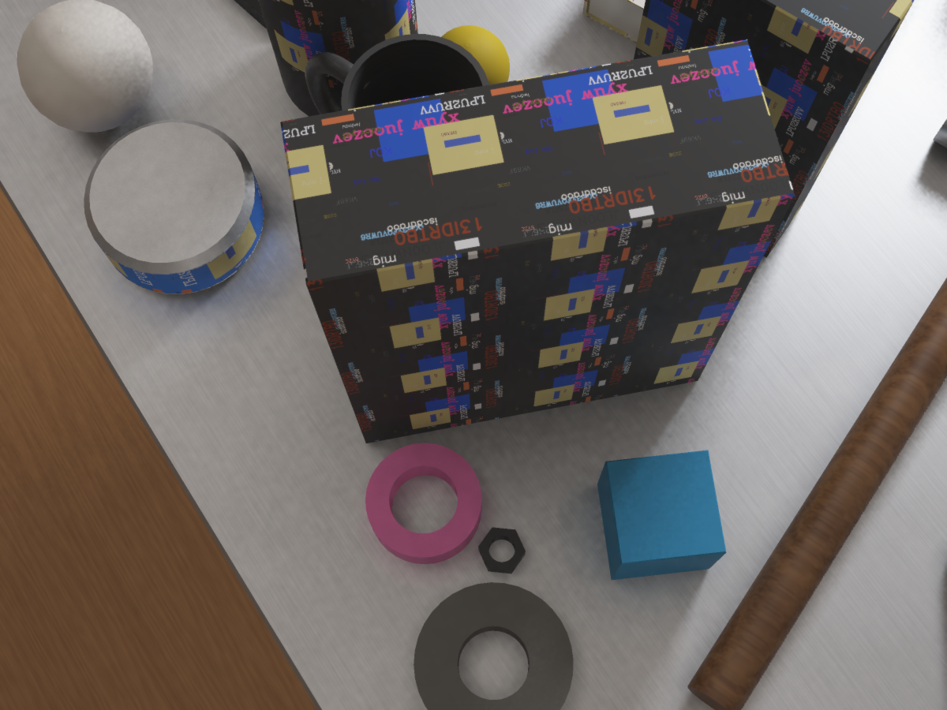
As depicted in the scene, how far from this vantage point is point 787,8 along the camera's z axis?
0.464 meters

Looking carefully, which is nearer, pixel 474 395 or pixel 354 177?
pixel 354 177

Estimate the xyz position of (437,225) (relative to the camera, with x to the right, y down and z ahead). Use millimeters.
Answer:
(-12, -43, 411)

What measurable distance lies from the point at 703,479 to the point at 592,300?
0.120 meters

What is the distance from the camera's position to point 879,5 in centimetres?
46.4

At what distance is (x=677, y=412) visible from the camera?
604 mm

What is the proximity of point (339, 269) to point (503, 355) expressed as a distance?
12.4 centimetres

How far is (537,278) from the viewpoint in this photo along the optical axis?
1.442 feet

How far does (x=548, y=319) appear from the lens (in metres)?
0.483

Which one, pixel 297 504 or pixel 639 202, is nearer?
pixel 639 202

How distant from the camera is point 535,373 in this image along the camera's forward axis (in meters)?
0.546

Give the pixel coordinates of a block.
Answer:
(660, 514)

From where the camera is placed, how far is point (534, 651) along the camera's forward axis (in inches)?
21.64

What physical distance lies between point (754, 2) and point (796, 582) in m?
0.253

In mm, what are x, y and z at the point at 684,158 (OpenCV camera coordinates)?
(72, -67, 418)

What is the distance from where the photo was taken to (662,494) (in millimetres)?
544

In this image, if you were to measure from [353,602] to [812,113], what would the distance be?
29.9cm

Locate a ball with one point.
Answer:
(84, 65)

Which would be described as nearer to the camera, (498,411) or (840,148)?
(498,411)
